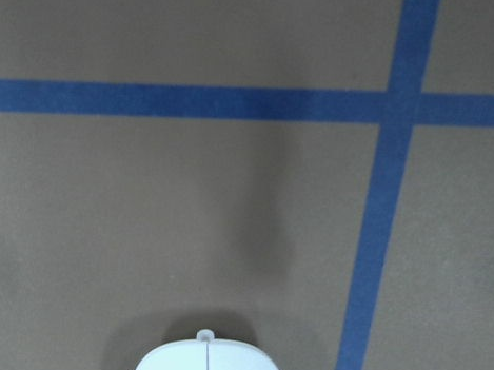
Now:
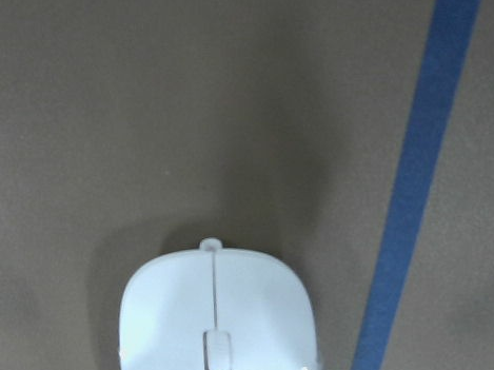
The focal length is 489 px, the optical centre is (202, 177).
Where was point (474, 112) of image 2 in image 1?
[407, 238]
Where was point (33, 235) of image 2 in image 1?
[60, 323]
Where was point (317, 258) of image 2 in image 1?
[291, 346]
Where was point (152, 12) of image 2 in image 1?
[166, 163]
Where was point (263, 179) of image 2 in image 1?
[248, 283]
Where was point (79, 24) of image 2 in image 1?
[112, 170]
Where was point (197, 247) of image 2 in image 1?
[194, 337]
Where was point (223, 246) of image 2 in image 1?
[215, 336]
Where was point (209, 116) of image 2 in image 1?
[206, 236]
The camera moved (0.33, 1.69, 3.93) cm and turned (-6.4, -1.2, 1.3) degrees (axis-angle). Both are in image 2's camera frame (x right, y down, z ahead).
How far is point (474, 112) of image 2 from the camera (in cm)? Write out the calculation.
Match in image 1: (407, 238)
Lens distortion: small
Corrected for the turn = (407, 238) rotated by (6.4, 1.2, -1.3) degrees = (418, 179)
Disparity in y = 179 - 112 = 67 px
Pixels from centre = 179 - 177 = 2 px
Depth = (focal length * move down - pixels from centre * move ahead) / disparity = (489 * 1.69 - 2 * 3.93) / 67 = (826.41 - 7.86) / 67 = 818.55 / 67 = 12.2 cm
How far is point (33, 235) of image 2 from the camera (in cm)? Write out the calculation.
Match in image 1: (60, 323)
Lens distortion: small
Corrected for the turn = (60, 323) rotated by (6.4, 1.2, -1.3) degrees = (77, 267)
Disparity in x = 77 - 33 = 44 px
Pixels from centre = 77 - 202 = -125 px
Depth = (focal length * move right - pixels from centre * move ahead) / disparity = (489 * 0.33 - (-125) * 3.93) / 44 = (161.37 - (-491.25)) / 44 = 652.62 / 44 = 14.8 cm
